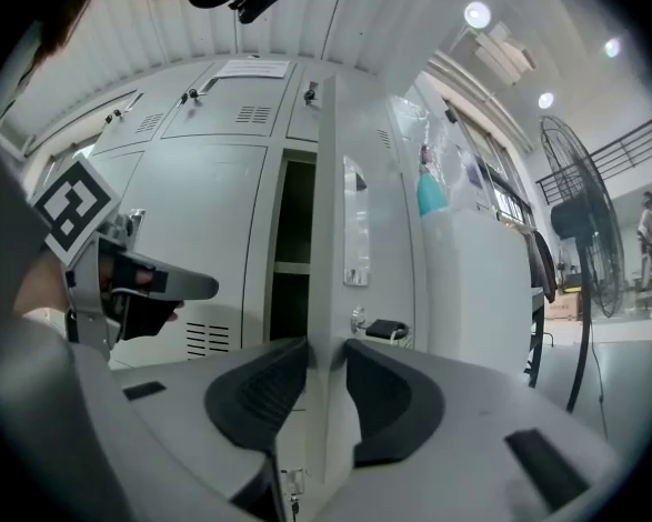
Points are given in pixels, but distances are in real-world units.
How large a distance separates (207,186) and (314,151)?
0.696 feet

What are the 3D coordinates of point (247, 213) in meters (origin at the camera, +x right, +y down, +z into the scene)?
(-0.126, -0.075, 0.247)

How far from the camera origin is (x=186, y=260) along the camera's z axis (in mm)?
214

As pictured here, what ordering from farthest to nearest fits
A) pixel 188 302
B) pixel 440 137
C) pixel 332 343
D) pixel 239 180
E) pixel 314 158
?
1. pixel 440 137
2. pixel 314 158
3. pixel 239 180
4. pixel 188 302
5. pixel 332 343

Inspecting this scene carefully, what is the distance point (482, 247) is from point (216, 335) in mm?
532

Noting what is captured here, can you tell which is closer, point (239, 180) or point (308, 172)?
point (239, 180)

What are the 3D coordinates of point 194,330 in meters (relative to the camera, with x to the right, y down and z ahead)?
(-0.194, 0.104, 0.201)

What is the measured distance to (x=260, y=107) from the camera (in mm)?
287

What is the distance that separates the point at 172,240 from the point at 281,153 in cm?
24.5

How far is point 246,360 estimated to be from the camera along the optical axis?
69mm

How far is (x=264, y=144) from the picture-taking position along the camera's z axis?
27.3 centimetres

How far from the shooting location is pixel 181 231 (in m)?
0.22

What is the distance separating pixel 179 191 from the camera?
22.4 centimetres

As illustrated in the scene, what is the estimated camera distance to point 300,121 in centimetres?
30.0

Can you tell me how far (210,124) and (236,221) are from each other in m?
0.26

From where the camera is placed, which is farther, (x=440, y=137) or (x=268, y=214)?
(x=440, y=137)

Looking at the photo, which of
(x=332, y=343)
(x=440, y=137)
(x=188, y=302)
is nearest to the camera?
(x=332, y=343)

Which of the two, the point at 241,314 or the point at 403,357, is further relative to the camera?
the point at 241,314

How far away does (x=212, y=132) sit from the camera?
25.3cm

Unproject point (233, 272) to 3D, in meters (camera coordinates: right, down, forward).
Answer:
(-0.136, 0.018, 0.229)

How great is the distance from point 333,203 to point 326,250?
0.04 meters

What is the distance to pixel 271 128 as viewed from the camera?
0.928 feet

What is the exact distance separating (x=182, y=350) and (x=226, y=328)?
8.5cm
